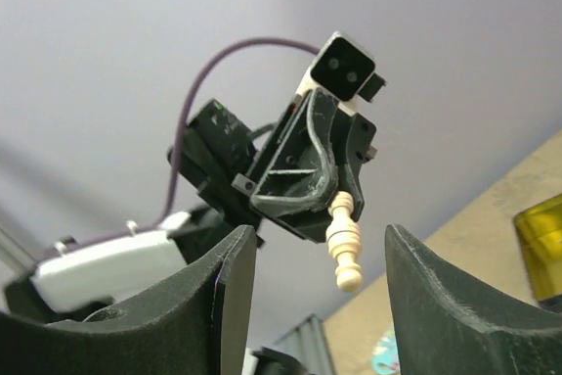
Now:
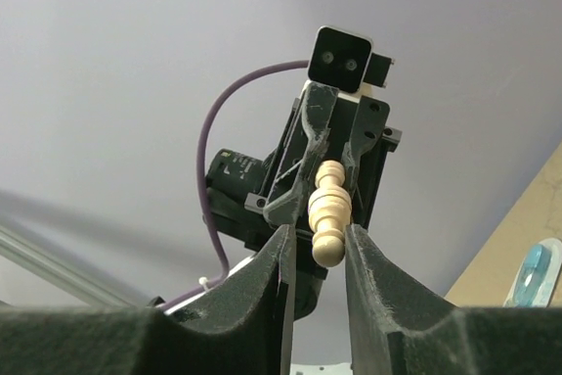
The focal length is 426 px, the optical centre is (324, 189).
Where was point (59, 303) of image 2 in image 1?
out of view
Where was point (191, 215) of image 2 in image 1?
[118, 173]
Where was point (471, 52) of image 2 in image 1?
[419, 108]
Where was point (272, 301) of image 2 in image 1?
on the gripper
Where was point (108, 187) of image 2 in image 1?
[37, 119]
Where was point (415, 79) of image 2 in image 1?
[368, 115]
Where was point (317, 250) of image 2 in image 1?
moved
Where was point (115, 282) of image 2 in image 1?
[9, 218]
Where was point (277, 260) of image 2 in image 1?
on the gripper
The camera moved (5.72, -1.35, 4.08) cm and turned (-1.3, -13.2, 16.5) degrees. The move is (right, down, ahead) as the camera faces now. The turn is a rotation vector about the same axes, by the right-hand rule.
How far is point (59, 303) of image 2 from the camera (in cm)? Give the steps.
Match in image 1: out of view, so can't triangulate
Depth ≈ 93.6 cm
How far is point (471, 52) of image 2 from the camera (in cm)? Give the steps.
Match in image 1: (419, 108)
Lens distortion: small
With the camera's turn undone = (419, 108) rotated by (1.3, 13.2, -16.5) degrees = (497, 51)
Shift in x = 497 − 471 = 26 px
Pixels from centre = 497 − 324 = 173 px
Depth = (focal length × move right − pixels from centre × move ahead) / shift = (426 × 5.72 − 173 × 4.08) / 26 = (2436.72 − 705.84) / 26 = 1730.88 / 26 = 66.6 cm
